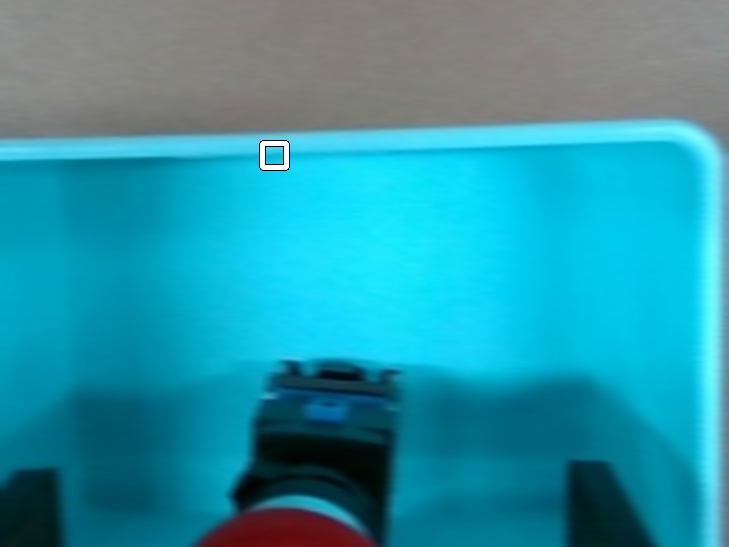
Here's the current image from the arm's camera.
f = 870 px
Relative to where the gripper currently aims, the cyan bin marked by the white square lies 13 millimetres left and 59 millimetres up.
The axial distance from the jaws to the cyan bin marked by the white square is 49 millimetres.
